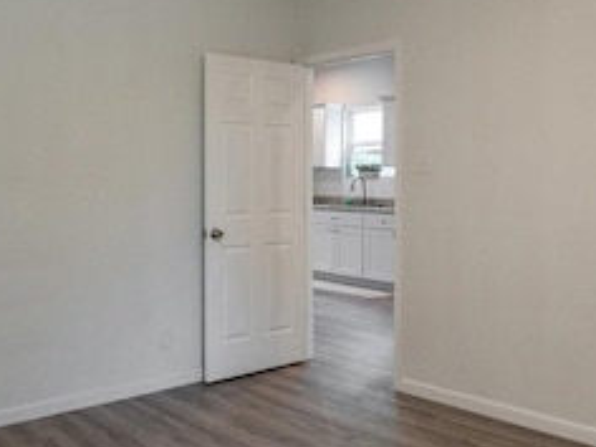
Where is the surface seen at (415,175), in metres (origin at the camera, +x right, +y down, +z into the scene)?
(0.72, -0.31, 4.31)

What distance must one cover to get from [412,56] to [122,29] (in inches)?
70.8

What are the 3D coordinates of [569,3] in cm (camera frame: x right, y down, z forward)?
(139, -114, 357)

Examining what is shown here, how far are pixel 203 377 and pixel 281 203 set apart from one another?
51.8 inches

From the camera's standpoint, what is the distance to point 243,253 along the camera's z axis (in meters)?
4.73

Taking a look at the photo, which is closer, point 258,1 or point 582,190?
point 582,190

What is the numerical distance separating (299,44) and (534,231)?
225 centimetres

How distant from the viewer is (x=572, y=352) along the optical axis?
365 cm

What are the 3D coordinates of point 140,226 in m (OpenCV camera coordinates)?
(-0.99, 0.01, 4.27)

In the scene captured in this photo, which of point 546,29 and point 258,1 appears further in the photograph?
point 258,1

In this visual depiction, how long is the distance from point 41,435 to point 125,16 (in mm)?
2443

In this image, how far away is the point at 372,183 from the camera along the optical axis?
8.92 m

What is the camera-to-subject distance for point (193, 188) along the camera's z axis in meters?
4.52

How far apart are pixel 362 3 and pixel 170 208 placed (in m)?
1.87

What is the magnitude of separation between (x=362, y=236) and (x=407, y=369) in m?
3.86

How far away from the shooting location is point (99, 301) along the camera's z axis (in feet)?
13.5

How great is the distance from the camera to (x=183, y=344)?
178 inches

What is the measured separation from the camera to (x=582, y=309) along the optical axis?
11.8 ft

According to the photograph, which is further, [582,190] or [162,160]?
[162,160]

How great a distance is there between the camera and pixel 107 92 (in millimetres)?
4061

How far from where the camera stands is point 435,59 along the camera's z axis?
13.7 feet
